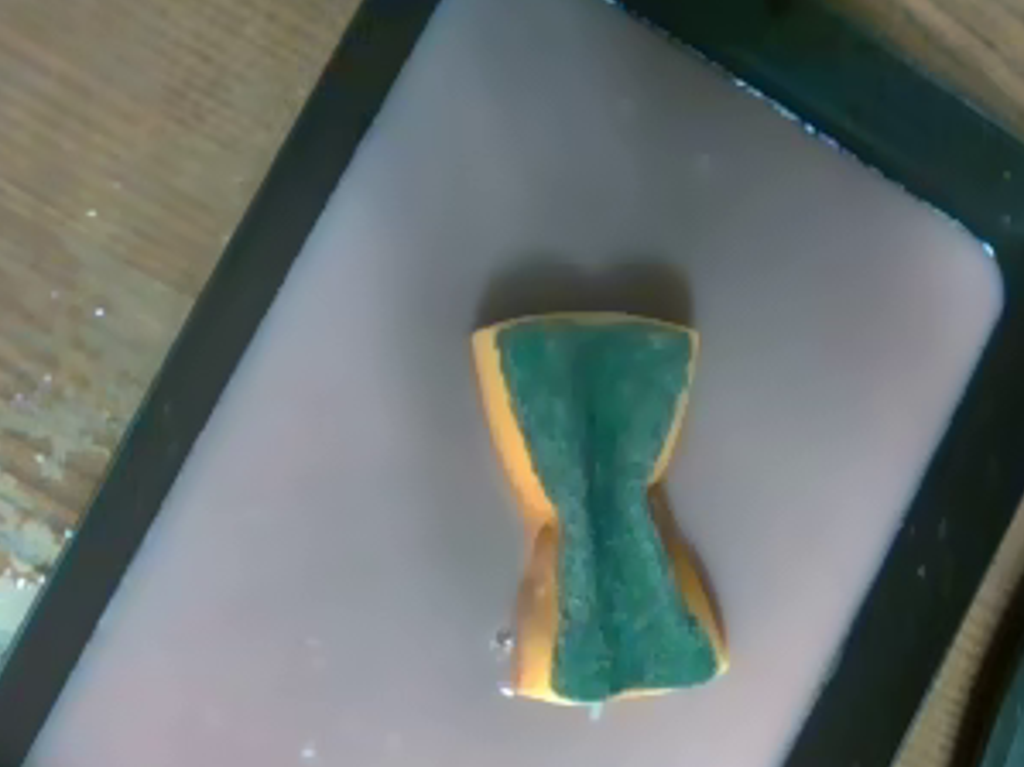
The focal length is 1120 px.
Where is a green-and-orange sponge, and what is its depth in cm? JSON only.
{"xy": [601, 505], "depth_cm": 25.4}
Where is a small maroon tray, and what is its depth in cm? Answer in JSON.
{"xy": [364, 624], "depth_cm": 27.2}
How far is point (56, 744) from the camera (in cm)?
25.6
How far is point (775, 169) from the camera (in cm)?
29.2
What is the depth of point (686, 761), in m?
0.292
